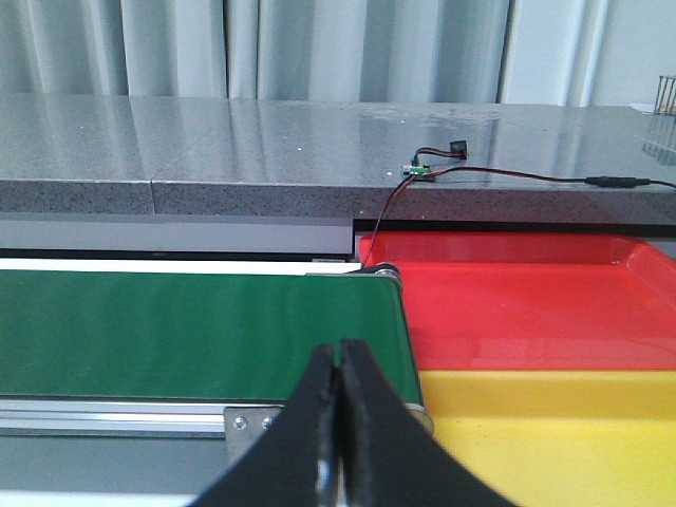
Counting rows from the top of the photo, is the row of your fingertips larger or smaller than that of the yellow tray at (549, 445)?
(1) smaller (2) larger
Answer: (1)
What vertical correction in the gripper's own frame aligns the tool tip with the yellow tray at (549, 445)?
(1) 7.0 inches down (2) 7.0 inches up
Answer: (1)
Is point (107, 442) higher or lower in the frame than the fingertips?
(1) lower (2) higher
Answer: (1)
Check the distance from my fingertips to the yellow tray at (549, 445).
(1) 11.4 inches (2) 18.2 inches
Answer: (1)
